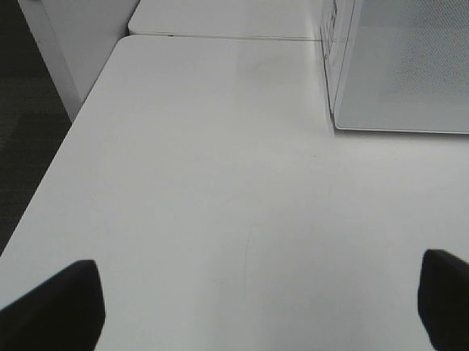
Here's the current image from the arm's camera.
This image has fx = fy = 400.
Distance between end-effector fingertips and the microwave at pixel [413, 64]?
~398 mm

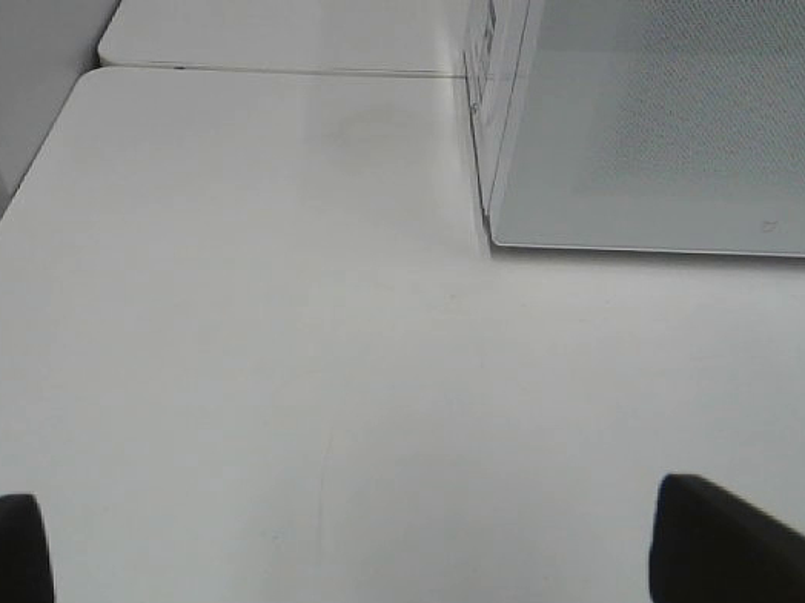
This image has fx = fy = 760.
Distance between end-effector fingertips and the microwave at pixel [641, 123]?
~398 mm

